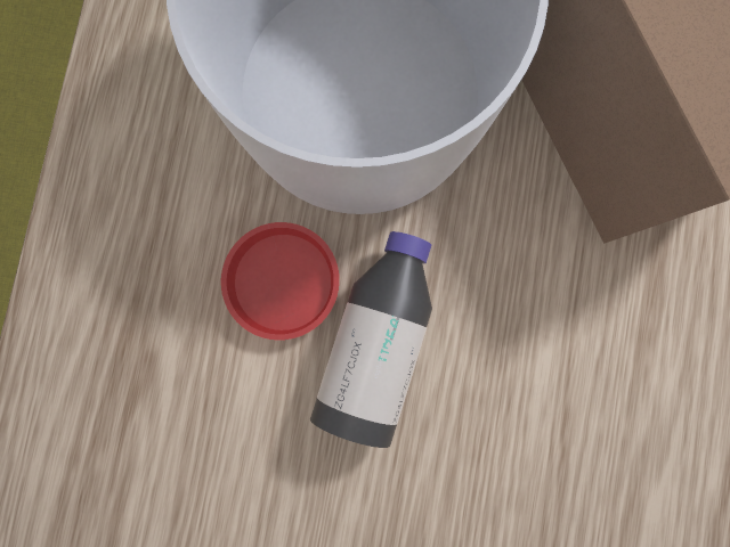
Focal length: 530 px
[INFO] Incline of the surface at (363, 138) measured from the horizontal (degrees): 0
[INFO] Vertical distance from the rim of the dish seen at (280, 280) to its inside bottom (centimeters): 1.3
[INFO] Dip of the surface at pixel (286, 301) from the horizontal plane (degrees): 0
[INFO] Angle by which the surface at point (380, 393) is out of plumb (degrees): 69
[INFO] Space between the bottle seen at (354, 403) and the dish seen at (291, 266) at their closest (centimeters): 1.0
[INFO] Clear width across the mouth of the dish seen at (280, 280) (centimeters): 7.5
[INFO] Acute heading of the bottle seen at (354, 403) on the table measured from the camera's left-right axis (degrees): 72
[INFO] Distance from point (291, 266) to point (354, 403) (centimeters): 11.5
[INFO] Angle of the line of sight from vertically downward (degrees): 6
